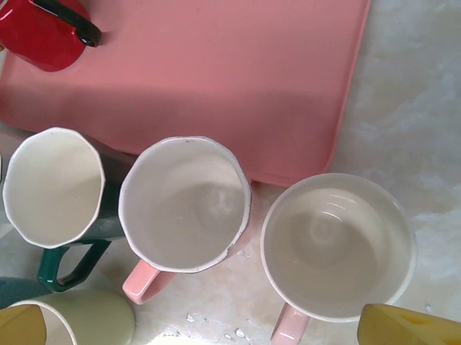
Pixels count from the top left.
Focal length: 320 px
Would a small leftward shift of the gripper, as seen by the wrist camera, take it toward or away from the red mug?
(a) away from
(b) toward
Answer: b
If the camera's view of one object were obstructed by the other after lining them up, which would be doing the obstructing, the handle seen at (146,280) or the red mug?
(a) the red mug
(b) the handle
Answer: b
Which half of a mirrored copy of this photo contains the handle, right or left?
(a) right
(b) left
Answer: a
Moving straight from the camera at a steady speed, which of the red mug or the handle would be reached sooner?
(a) the handle
(b) the red mug
Answer: a
Which of the two gets the larger horizontal pixel coordinate, the red mug or the handle?
(a) the red mug
(b) the handle
Answer: b
Which of the red mug or the handle has the larger y coordinate if y increases downward in the image?
(a) the handle
(b) the red mug
Answer: a
